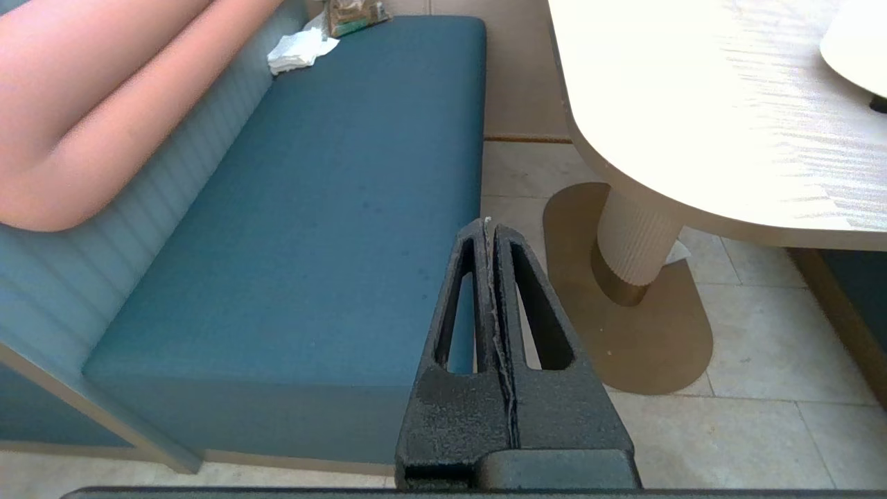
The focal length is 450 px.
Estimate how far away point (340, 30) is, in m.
1.295
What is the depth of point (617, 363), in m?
1.056
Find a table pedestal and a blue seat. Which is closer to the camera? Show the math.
Table pedestal: pixel (629, 299), depth ≈ 115.6 cm
Blue seat: pixel (257, 352), depth ≈ 60.6 cm
Comparison: 60.6 < 115.6
Answer: blue seat
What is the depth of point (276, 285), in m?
0.681
